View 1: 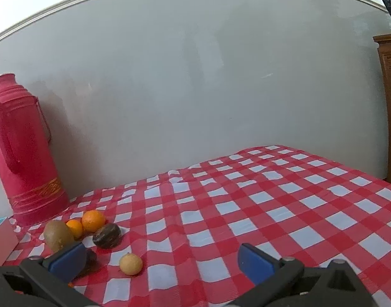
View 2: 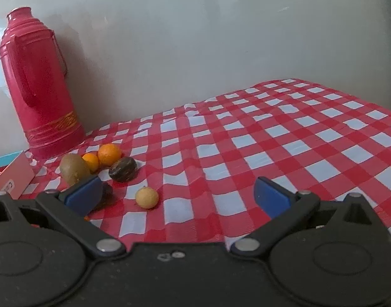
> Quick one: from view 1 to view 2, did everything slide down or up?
up
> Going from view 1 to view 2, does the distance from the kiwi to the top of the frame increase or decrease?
decrease
